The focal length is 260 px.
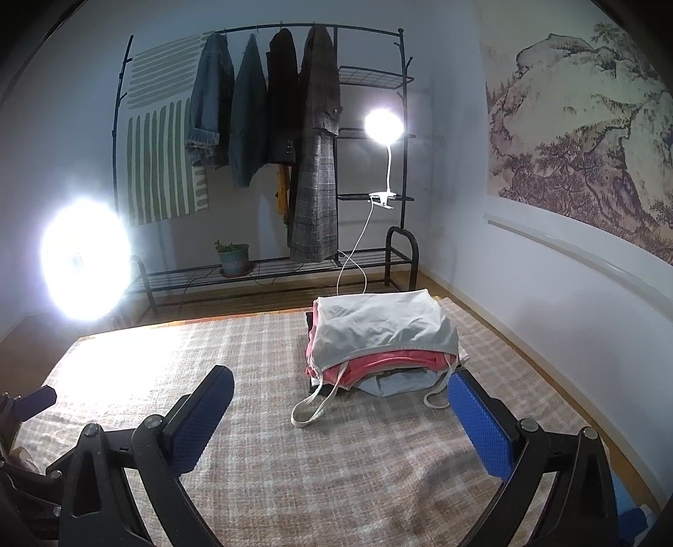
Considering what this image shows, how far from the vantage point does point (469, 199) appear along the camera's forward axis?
3.852 ft

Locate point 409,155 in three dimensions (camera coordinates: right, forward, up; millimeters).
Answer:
(441, 1432, 839)

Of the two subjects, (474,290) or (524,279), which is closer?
(524,279)

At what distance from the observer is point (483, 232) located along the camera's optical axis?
1.12 metres

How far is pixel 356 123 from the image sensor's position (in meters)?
1.26

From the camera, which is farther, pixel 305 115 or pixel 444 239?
pixel 444 239

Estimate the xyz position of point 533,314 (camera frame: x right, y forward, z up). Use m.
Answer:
(0.812, 0.860, -0.103)

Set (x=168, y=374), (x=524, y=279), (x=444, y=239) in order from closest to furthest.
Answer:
(x=168, y=374) → (x=524, y=279) → (x=444, y=239)

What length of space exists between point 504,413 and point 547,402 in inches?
17.67

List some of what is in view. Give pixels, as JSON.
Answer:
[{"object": "clothes rack", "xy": [336, 154]}]

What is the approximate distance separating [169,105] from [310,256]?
90.0 cm

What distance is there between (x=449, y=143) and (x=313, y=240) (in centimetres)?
101.4

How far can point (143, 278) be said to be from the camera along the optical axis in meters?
1.12

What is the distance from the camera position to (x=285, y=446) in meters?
0.31

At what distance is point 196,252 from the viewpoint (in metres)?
1.40

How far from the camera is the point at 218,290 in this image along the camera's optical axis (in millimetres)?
1374

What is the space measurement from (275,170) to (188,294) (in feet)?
2.84

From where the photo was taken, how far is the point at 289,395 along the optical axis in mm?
397
